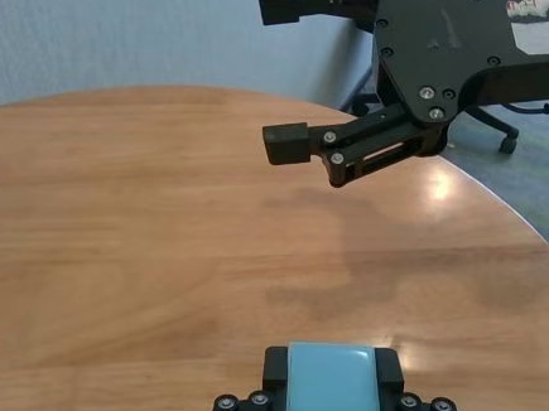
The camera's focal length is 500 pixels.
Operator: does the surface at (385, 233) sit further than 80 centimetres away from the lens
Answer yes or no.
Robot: no
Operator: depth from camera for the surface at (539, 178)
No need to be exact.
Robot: 170 centimetres
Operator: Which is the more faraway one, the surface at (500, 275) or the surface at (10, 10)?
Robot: the surface at (10, 10)
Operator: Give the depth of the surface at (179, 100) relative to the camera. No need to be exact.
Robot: 48 centimetres
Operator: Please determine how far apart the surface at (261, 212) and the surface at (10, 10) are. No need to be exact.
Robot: 35 centimetres
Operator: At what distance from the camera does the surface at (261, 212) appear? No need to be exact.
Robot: 36 centimetres
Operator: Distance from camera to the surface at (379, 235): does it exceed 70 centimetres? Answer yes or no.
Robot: no
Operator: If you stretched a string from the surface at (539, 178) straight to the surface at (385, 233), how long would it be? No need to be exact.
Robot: 161 centimetres
